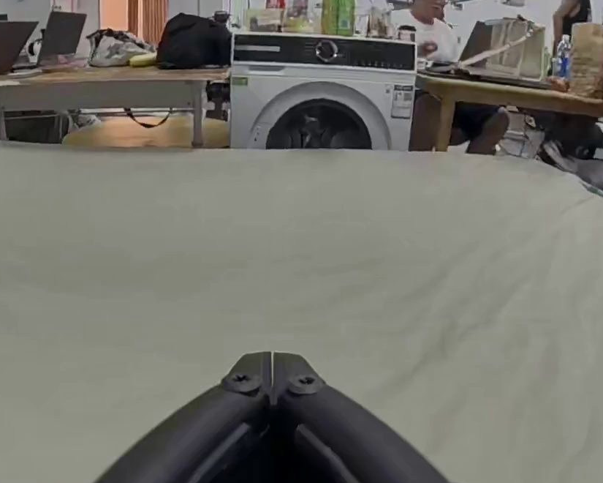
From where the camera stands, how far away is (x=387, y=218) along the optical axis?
0.62 m

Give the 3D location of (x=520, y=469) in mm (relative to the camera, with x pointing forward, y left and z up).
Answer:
(241, -152, -163)

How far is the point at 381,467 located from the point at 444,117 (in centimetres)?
138.3

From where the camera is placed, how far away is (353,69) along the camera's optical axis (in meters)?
1.18

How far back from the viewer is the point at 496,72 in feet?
3.96

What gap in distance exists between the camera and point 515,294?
0.43m

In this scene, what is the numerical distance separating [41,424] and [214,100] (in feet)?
3.91

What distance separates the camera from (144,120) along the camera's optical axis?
1.64 meters

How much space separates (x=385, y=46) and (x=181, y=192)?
2.766ft

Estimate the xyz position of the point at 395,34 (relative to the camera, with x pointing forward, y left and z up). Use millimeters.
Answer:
(1242, -325, 673)

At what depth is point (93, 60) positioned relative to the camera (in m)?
1.20

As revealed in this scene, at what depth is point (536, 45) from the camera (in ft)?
3.82

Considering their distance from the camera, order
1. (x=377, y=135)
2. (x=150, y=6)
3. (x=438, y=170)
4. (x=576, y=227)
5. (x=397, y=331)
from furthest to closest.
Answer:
(x=150, y=6)
(x=377, y=135)
(x=438, y=170)
(x=576, y=227)
(x=397, y=331)

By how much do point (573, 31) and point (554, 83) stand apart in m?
0.21

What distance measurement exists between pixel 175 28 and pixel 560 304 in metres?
1.18

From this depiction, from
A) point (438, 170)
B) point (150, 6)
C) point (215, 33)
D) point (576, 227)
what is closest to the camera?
point (576, 227)

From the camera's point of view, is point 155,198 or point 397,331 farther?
point 155,198

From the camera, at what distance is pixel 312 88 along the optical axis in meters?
1.20

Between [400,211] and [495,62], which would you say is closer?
[400,211]

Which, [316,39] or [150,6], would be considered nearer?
[316,39]

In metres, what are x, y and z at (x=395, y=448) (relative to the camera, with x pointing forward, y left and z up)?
(0.074, -0.018, -0.040)

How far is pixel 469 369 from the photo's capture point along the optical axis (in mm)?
334

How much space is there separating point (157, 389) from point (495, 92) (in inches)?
50.44
